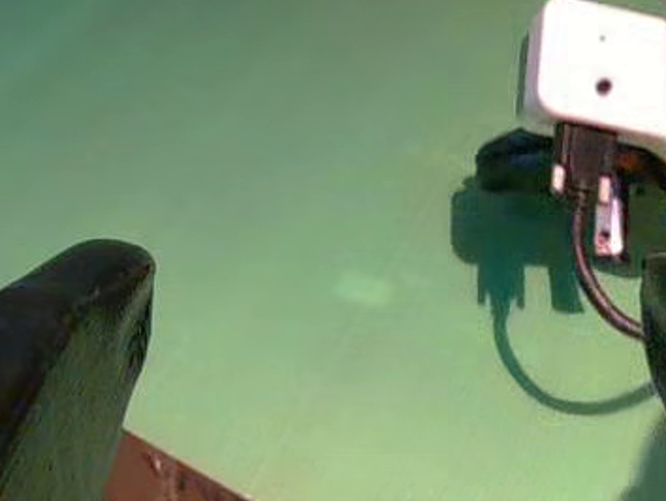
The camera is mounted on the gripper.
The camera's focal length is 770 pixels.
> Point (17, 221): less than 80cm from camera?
yep
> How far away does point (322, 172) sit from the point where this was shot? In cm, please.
40.6cm
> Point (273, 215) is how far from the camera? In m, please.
0.388m
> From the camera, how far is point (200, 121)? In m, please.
0.433m
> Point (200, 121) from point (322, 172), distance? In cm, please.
8.2cm
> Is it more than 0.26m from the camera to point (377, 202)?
yep
